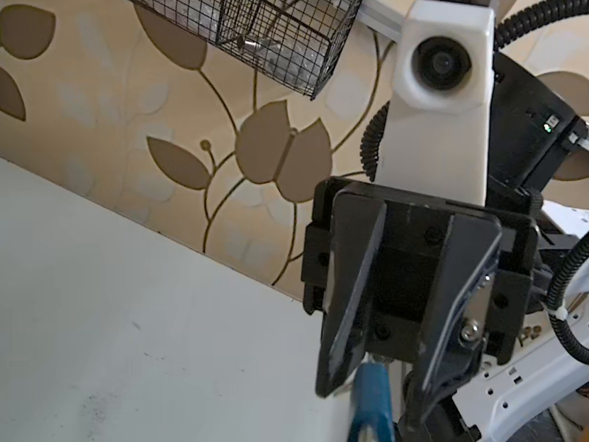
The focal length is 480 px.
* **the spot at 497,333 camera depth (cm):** 19.5
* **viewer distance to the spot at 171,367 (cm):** 58.1
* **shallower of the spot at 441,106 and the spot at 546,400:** spot at 441,106
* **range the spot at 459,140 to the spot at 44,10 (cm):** 74.0
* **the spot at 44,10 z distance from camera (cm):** 74.0
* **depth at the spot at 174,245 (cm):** 75.3
